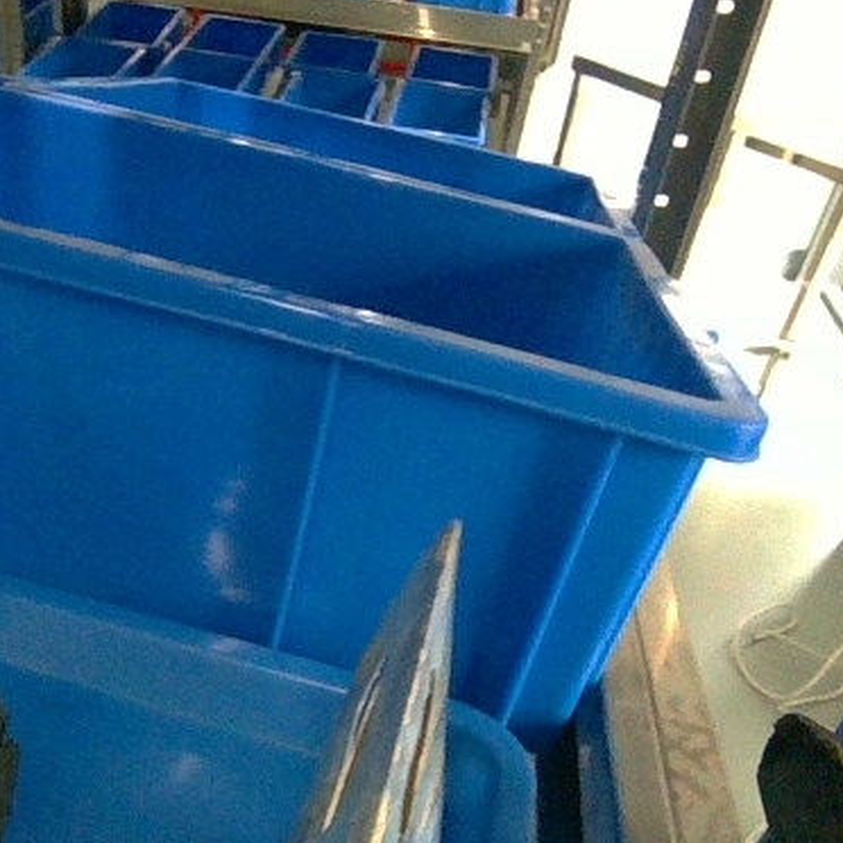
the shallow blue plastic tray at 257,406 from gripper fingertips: 0.237 m
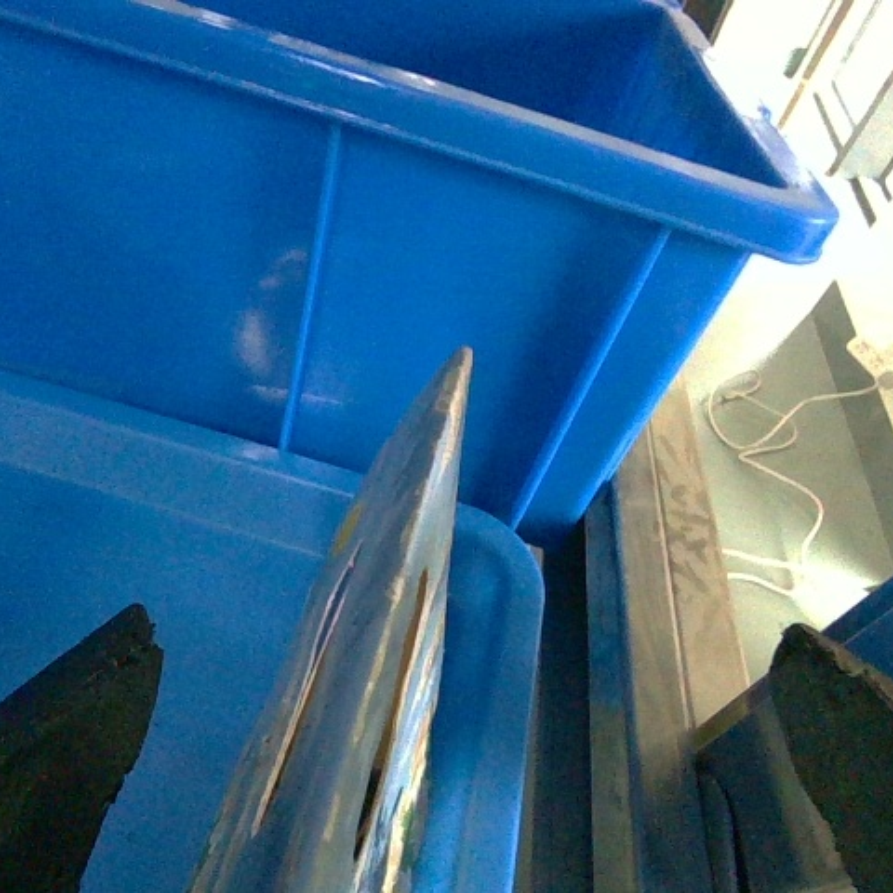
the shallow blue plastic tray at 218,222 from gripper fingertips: 0.182 m
